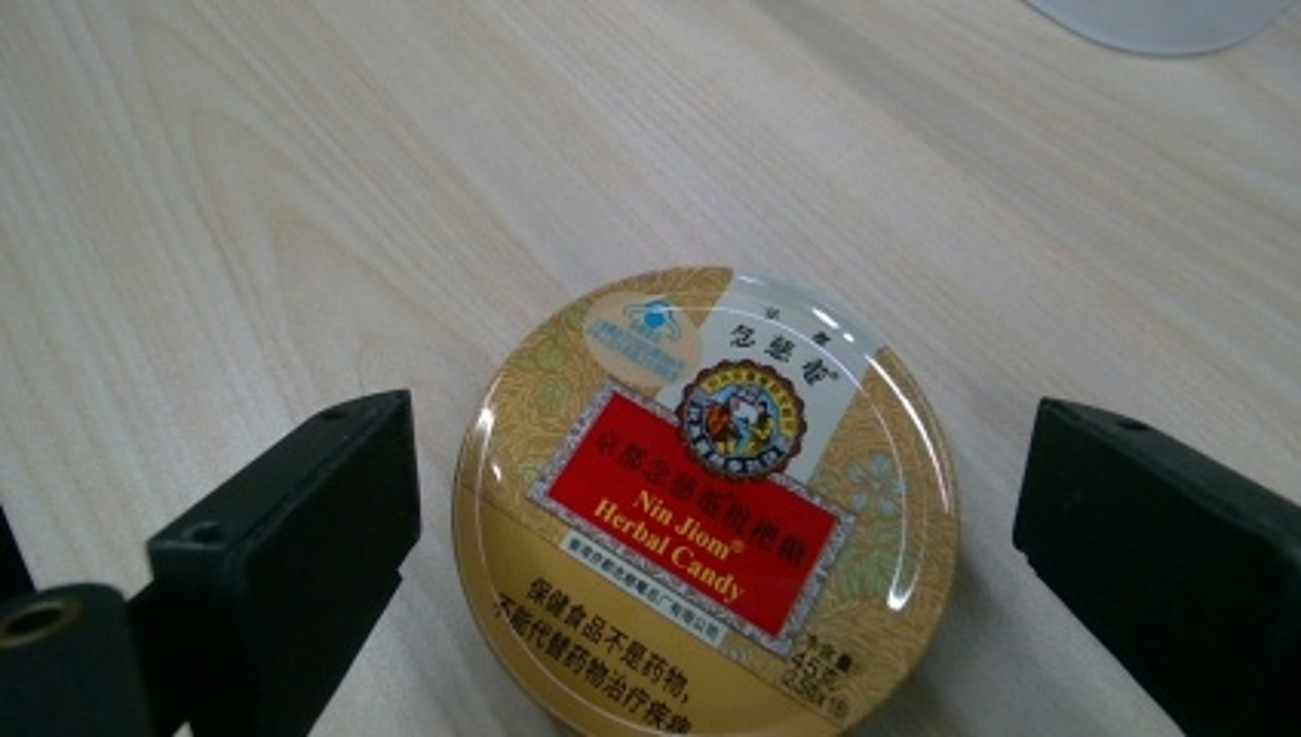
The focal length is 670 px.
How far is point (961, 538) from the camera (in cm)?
11.0
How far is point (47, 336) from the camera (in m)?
0.135
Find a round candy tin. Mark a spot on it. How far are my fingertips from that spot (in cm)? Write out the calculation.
Where the fingertips would meet: at (702, 407), depth ≈ 11.2 cm
Round candy tin: at (707, 508), depth ≈ 9.2 cm
Ahead = object depth - fingertip depth = 9.2 - 11.2 = -2.0 cm
Right of the fingertips ≈ -0.1 cm
Down from the fingertips ≈ 1.3 cm
Straight-line distance = √(ahead² + right² + down²) = √((-2.0)² + (-0.1)² + 1.3²) = 2.4 cm
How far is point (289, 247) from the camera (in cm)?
14.0
